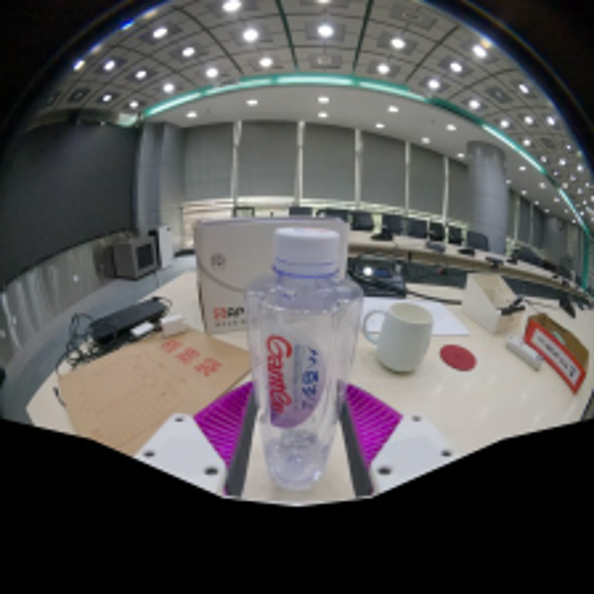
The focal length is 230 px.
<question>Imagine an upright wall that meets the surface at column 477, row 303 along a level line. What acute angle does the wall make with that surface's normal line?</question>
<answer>approx. 88°</answer>
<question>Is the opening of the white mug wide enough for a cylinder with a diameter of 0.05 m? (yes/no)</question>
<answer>yes</answer>
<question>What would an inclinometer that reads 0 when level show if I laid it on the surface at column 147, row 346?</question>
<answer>approx. 0°</answer>
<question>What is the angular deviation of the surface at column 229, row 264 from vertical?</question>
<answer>approx. 0°</answer>
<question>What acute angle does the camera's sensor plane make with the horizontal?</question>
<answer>approx. 68°</answer>
